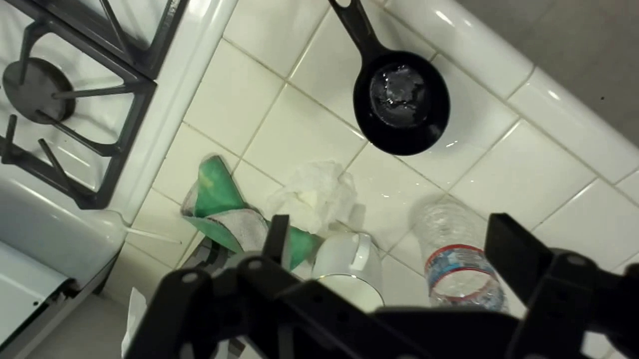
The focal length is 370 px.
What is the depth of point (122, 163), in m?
0.482
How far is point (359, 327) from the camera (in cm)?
8.0
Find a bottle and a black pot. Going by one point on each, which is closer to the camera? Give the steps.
Bottle: pixel (462, 282), depth ≈ 31.3 cm
Black pot: pixel (400, 91), depth ≈ 37.3 cm
Compare the depths: 31.3 < 37.3
Answer: bottle
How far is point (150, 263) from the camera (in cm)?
55.7
